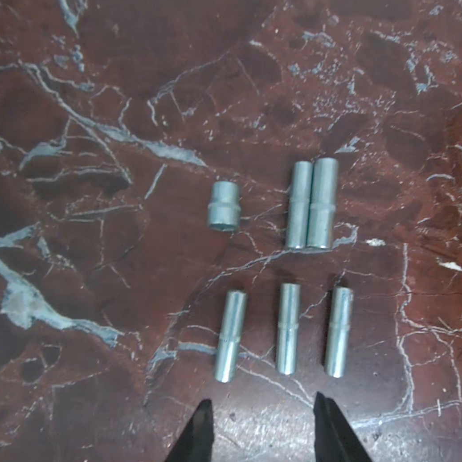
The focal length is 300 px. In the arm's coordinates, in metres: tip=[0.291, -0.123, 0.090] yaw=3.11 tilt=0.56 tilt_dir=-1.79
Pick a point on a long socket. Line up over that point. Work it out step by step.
Long socket: pixel (235, 301)
Going straight down, the gripper lands at: (250, 347)
Offset right in the image ≈ -0.009 m
Offset up in the image ≈ 0.026 m
Image right, in the arm's axes = (cos(yaw), sin(yaw)) = (cos(3.11), sin(3.11)) = (-1.000, 0.032)
Image up, in the arm's axes = (-sin(yaw), cos(yaw)) = (-0.032, -1.000)
Move = offset right · image right + offset up · image up = -0.009 · (-1.000, 0.032) + 0.026 · (-0.032, -1.000) = (0.008, -0.026) m
New position = tip + move = (0.291, -0.123) + (0.008, -0.026) = (0.299, -0.149) m
Length of the move = √(0.008² + (-0.026)²) = 0.027 m
Already lined up (within 0.02 m)? 0.027 ≥ 0.02, so no
